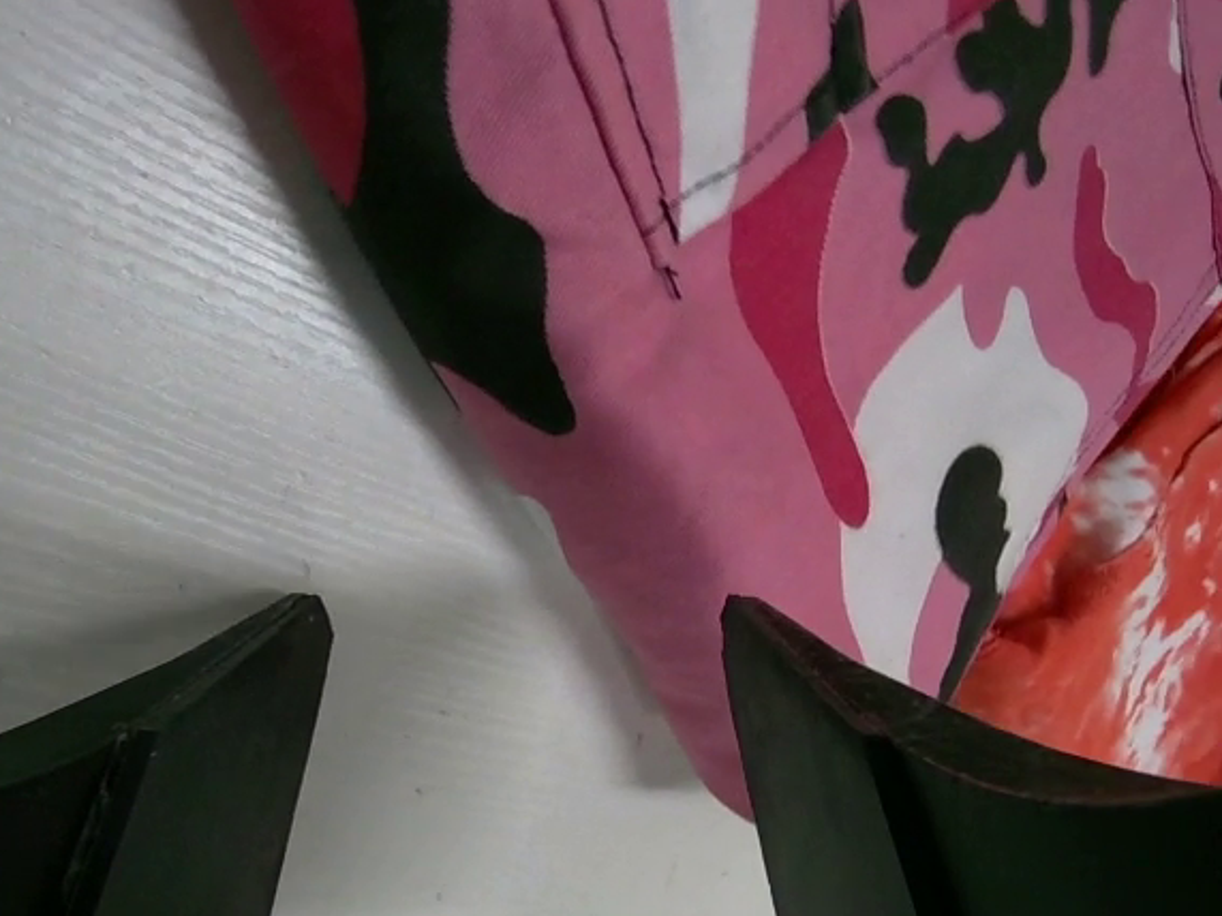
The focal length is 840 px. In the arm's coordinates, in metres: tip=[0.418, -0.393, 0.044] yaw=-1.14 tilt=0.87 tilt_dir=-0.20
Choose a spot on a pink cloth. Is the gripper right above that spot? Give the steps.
Pink cloth: at (765, 315)
Spot straight below the gripper: (454, 577)
Gap right in the picture ≈ 0.051 m
Gap up in the picture ≈ 0.050 m
Picture right, in the arm's axes = (cos(yaw), sin(yaw)) = (cos(-1.14), sin(-1.14)) = (0.418, -0.909)
Picture up, in the arm's axes = (-sin(yaw), cos(yaw)) = (0.909, 0.418)
Move = gap right × picture right + gap up × picture up = 0.051 × (0.418, -0.909) + 0.050 × (0.909, 0.418) = (0.067, -0.025) m
Goal = tip + move = (0.418, -0.393) + (0.067, -0.025) = (0.485, -0.418) m
Distance to move = √(0.067² + (-0.025)²) = 0.072 m
Lined up (within 0.02 m)? 0.072 ≥ 0.02, so no
